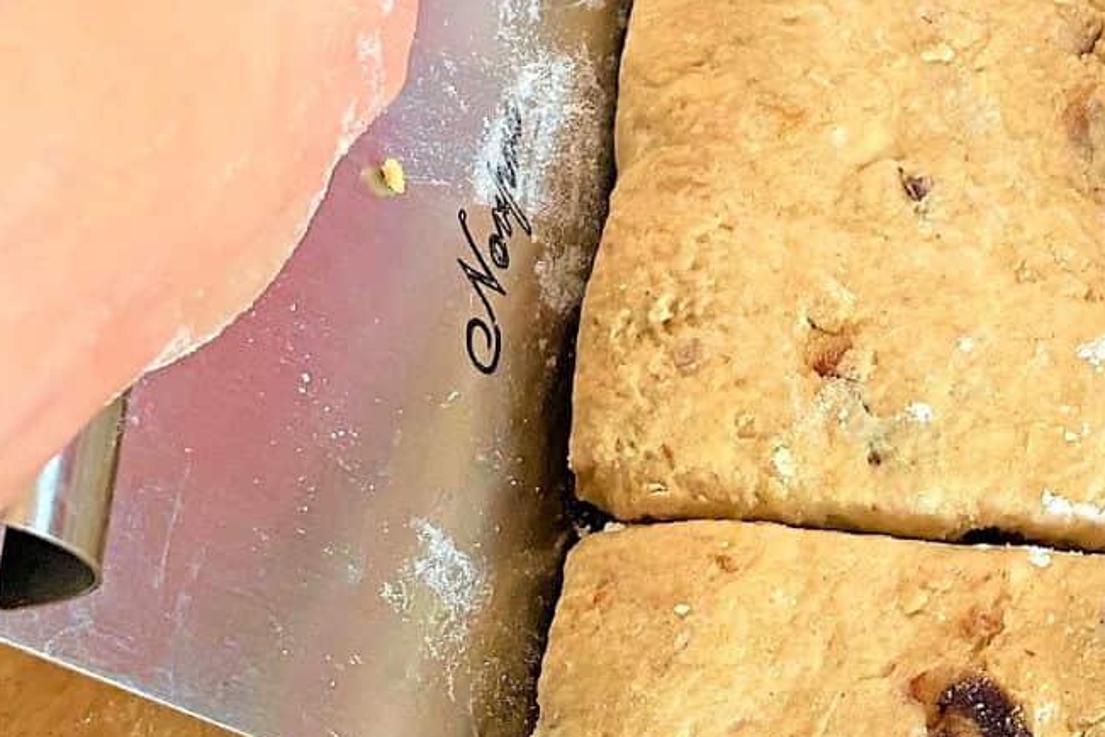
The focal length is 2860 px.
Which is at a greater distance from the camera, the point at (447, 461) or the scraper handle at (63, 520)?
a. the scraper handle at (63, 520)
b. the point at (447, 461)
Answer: b. the point at (447, 461)
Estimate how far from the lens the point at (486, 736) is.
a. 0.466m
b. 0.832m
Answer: a. 0.466m
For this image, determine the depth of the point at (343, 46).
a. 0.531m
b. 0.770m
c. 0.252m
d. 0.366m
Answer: d. 0.366m
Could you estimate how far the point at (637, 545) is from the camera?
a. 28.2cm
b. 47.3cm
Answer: b. 47.3cm
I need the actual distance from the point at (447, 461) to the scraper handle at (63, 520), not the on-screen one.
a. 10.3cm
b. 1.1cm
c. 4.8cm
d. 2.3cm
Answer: a. 10.3cm
